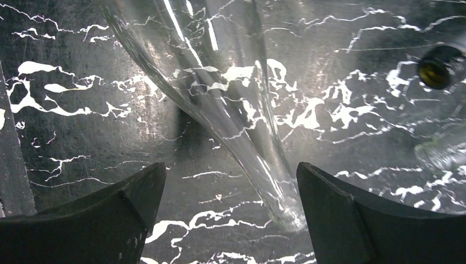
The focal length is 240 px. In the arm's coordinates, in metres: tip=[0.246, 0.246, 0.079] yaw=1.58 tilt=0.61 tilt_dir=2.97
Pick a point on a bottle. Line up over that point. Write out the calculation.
Bottle: pixel (442, 63)
Spot straight below the gripper: (221, 137)
Error right in the picture: about 0.141 m
Error up in the picture: about 0.061 m
Picture right, in the arm's axes = (cos(yaw), sin(yaw)) = (cos(1.58), sin(1.58)) = (-0.009, 1.000)
Picture up, in the arm's axes = (-sin(yaw), cos(yaw)) = (-1.000, -0.009)
Move = error right * picture right + error up * picture up = 0.141 * (-0.009, 1.000) + 0.061 * (-1.000, -0.009) = (-0.062, 0.140) m
Goal = tip + move = (0.246, 0.246) + (-0.062, 0.140) = (0.184, 0.386) m
Length of the move = sqrt((-0.062)^2 + 0.140^2) = 0.153 m
Lined up already (within 0.02 m)? 0.153 >= 0.02, so no
